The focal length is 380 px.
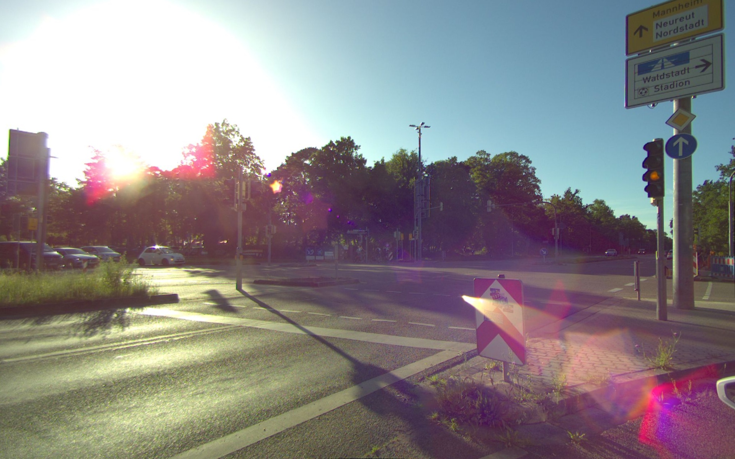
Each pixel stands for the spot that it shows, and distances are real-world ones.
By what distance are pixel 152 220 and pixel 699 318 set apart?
81.7 meters

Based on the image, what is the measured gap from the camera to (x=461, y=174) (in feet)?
210

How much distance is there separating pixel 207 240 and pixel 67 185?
4163cm

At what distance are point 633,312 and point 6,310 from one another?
12.2m

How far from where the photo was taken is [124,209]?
6830 cm

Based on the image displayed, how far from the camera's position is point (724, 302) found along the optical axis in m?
9.22

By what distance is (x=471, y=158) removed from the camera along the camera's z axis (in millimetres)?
74633

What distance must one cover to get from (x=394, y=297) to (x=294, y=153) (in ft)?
224

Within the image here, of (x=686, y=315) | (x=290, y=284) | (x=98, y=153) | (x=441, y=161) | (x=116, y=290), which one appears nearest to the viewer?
(x=686, y=315)

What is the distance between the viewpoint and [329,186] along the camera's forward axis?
5755cm

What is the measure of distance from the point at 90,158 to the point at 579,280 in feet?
295

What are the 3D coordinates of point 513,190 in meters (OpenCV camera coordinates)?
(27.14, -7.60, 71.66)

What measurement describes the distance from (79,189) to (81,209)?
370 cm

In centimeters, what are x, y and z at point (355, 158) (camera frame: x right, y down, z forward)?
(-240, -1160, 6192)

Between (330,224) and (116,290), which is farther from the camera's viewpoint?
(330,224)

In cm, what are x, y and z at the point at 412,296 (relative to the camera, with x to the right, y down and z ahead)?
(108, 159, 972)

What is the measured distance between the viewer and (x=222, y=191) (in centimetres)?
1096

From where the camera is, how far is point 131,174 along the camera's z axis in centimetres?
6918

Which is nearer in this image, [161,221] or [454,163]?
[454,163]

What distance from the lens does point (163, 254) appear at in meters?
28.8

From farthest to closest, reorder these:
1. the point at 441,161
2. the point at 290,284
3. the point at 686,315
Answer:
the point at 441,161
the point at 290,284
the point at 686,315

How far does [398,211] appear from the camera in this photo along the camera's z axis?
5448 cm

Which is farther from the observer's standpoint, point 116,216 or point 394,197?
point 116,216
